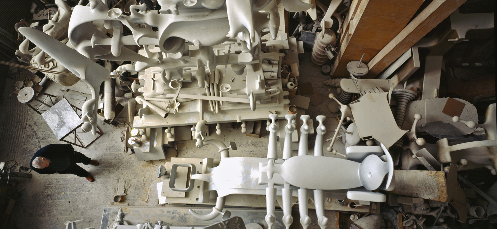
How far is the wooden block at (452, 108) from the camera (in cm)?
359.8
